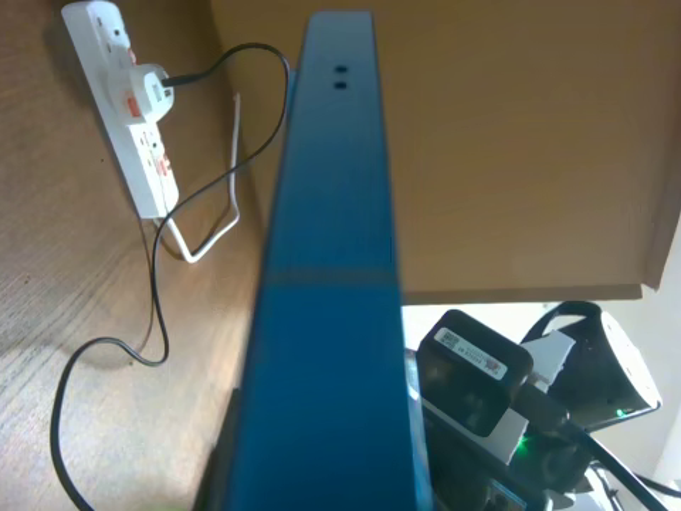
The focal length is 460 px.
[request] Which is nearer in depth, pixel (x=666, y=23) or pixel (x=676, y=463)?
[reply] Pixel (x=666, y=23).
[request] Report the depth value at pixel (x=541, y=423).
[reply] Approximately 0.188 m.
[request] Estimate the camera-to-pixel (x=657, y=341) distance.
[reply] Approximately 2.910 m.
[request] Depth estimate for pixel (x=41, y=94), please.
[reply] Approximately 0.364 m.
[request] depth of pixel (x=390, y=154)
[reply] Approximately 0.840 m.
